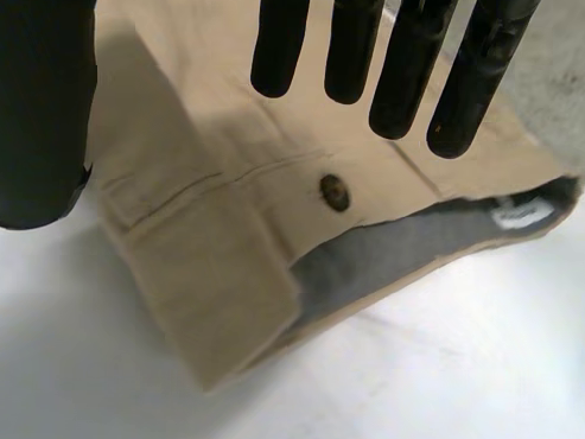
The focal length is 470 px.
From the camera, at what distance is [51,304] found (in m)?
0.130

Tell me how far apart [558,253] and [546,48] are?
0.324 m

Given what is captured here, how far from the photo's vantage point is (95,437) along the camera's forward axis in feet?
0.380

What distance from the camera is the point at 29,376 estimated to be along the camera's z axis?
0.380 ft

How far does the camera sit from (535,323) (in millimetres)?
265

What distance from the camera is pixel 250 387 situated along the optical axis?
14.7 cm

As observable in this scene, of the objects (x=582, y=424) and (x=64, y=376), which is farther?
(x=582, y=424)

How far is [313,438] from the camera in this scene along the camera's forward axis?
0.484ft

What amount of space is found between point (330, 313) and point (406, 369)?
3.8cm

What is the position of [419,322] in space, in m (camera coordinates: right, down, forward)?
(0.056, 0.045, 0.211)

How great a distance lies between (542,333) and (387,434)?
0.146m

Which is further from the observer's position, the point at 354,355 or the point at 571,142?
the point at 571,142

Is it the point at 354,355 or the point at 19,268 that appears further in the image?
the point at 354,355

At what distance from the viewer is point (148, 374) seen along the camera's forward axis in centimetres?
13.3

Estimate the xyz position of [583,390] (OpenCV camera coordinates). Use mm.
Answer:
(149, 88, 246)

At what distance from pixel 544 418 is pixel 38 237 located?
0.219 meters

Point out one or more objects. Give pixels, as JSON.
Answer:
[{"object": "shorts", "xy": [216, 221]}, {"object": "button", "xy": [332, 191]}]

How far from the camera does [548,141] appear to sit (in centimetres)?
58.4
